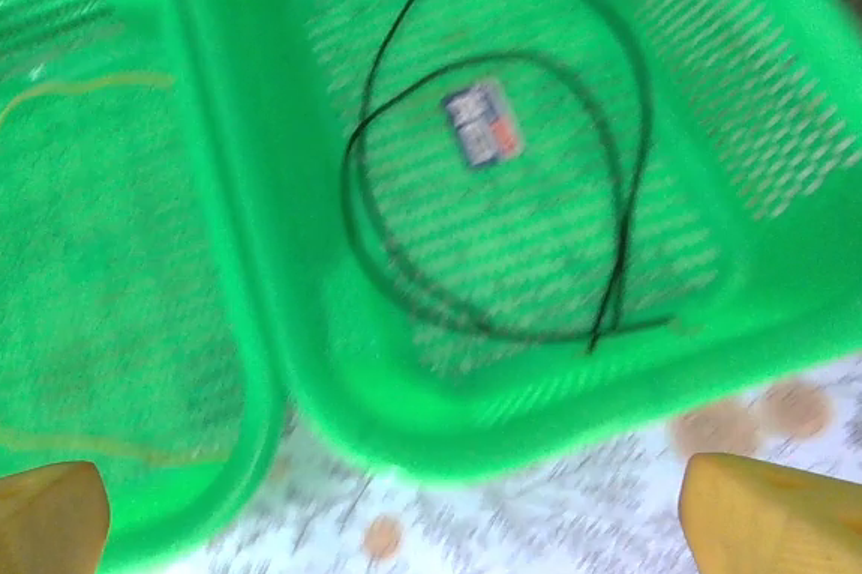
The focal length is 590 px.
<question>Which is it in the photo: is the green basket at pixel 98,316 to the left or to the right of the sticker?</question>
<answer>left</answer>
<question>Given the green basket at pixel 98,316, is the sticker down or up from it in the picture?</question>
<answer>up</answer>
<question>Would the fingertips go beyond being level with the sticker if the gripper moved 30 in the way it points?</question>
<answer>yes</answer>
